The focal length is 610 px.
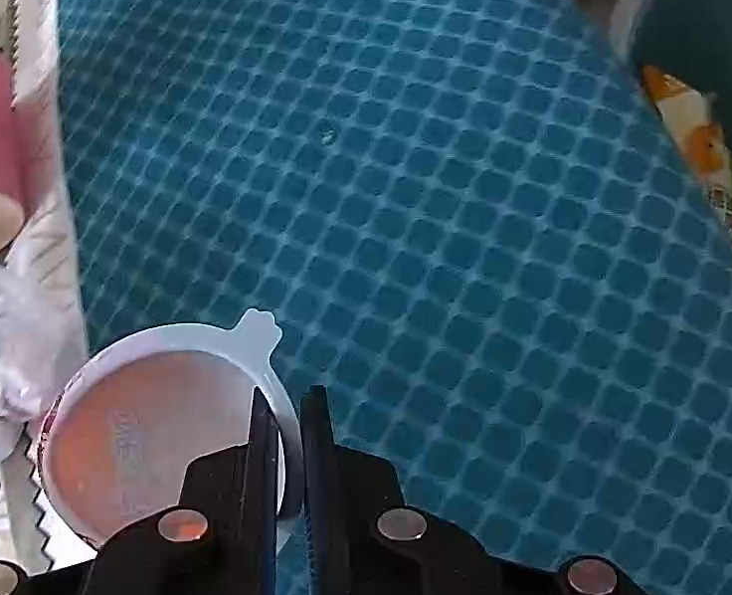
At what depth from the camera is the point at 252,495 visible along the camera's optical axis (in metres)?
0.09

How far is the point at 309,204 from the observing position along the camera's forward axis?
19.8 centimetres

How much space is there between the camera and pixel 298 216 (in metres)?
0.20

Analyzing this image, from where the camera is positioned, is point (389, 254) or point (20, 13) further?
point (20, 13)

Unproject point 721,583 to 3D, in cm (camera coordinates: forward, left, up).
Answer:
(13.8, -10.2, -8.1)

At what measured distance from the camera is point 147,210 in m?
0.22

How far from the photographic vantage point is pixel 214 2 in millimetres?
239

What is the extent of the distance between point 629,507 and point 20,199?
0.831 ft

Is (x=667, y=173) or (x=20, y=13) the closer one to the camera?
(x=667, y=173)

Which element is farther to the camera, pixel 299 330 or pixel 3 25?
pixel 3 25

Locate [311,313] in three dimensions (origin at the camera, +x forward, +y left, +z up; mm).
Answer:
(189, 17, -5)

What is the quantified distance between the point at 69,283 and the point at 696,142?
0.30 metres

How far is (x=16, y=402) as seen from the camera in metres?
0.19

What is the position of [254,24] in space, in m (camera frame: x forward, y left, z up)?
(0.228, 0.044, 0.111)

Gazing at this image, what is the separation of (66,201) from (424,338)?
16.1 centimetres

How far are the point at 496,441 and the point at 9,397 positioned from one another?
0.16 metres

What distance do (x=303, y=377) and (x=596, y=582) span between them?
125 mm

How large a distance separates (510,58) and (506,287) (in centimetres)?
7.9

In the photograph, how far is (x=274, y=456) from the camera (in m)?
0.10

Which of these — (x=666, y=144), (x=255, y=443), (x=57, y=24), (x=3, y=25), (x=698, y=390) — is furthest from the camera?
(x=3, y=25)

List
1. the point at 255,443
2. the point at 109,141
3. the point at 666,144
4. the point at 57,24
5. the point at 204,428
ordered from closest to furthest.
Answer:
the point at 255,443 < the point at 204,428 < the point at 666,144 < the point at 109,141 < the point at 57,24

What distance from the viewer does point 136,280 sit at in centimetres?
21.2

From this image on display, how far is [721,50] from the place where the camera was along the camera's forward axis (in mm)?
323
